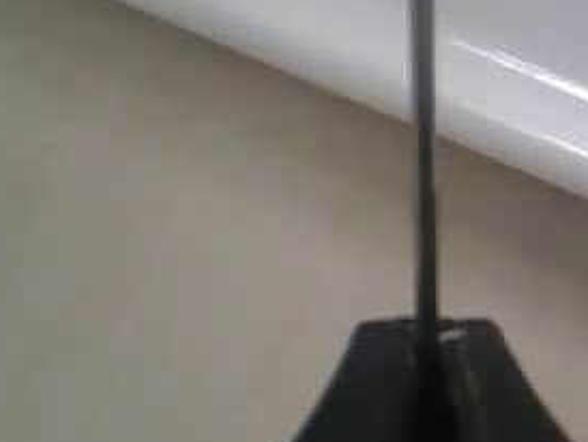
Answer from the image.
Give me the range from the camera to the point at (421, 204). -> About 178 mm.
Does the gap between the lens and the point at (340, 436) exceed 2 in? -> Yes.
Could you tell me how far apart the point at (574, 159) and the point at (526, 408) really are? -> About 81 mm.
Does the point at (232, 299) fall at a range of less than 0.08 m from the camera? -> No.
